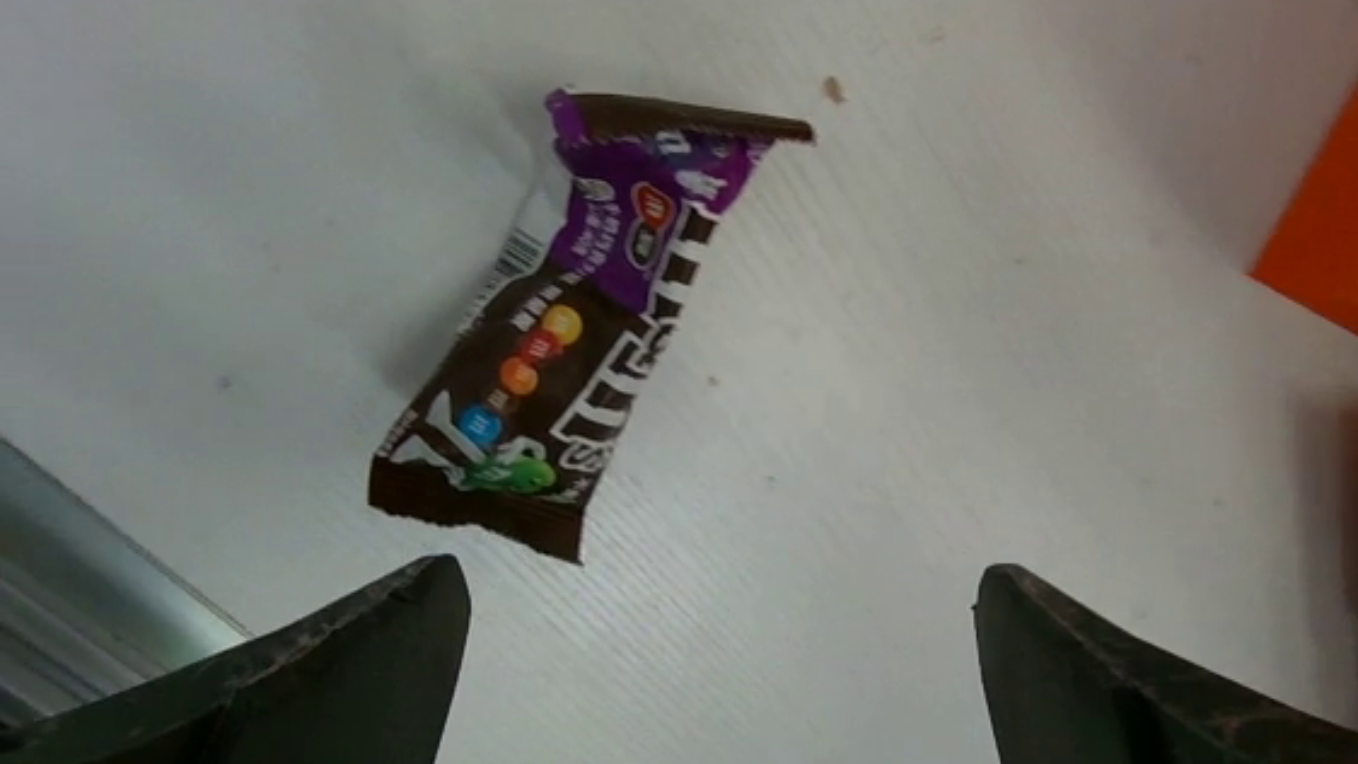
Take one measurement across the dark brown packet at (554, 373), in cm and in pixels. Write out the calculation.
True size ≈ 10.7 cm
Edges: (481, 524), (686, 105)
Apparent size = √((686 − 481)² + (524 − 105)²) = 466 px
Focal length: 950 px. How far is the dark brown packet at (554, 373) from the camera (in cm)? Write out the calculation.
Depth = focal length × true size / apparent size = 950 × 10.7 / 466 = 21.8 cm
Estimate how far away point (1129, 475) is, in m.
0.299
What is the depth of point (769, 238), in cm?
24.6
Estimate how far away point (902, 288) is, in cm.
25.9
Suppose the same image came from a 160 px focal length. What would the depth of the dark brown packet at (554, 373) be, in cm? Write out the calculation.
Depth = focal length × true size / apparent size = 160 × 10.7 / 466 = 3.7 cm
